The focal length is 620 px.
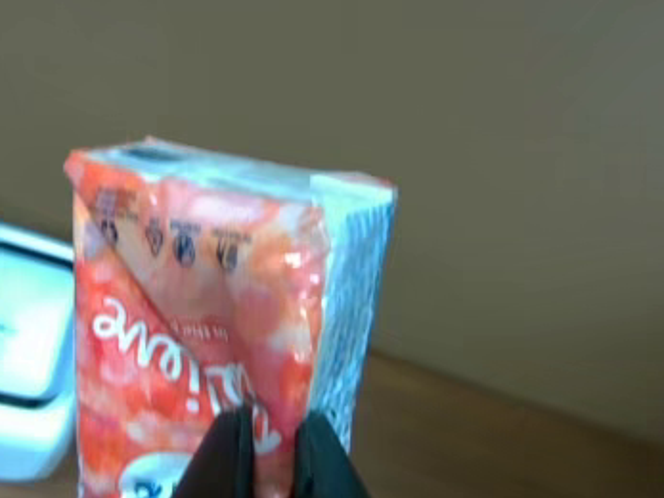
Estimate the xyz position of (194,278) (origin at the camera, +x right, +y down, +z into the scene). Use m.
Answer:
(-0.020, 0.004, 0.088)

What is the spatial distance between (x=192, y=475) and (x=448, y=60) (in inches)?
10.70

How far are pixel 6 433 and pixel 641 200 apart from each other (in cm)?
38.3

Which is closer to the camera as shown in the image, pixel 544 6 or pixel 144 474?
pixel 144 474

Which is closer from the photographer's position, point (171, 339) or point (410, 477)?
point (171, 339)

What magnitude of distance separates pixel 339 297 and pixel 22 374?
0.280 meters

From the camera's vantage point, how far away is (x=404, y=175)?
0.374m

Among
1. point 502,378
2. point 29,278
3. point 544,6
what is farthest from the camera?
point 502,378

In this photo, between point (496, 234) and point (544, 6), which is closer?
point (544, 6)

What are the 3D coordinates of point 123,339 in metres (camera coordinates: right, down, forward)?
(-0.033, 0.014, 0.096)

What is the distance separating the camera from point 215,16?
0.924 ft

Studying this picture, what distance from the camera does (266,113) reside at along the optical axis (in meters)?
0.332

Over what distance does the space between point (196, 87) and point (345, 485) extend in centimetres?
27.9

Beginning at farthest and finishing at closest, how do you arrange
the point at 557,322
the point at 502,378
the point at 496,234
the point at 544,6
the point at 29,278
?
the point at 502,378, the point at 557,322, the point at 496,234, the point at 29,278, the point at 544,6

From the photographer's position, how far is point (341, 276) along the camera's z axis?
0.290ft

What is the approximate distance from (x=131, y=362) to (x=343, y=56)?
0.236 meters

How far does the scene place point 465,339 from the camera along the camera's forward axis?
0.545m

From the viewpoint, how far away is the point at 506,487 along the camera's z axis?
60.4cm

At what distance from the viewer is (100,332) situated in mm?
97

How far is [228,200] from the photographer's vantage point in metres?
0.086

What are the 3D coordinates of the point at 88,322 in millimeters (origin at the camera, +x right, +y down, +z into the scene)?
(-39, 12, 97)

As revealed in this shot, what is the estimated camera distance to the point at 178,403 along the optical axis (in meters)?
0.097

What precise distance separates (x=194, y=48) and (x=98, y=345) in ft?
0.759
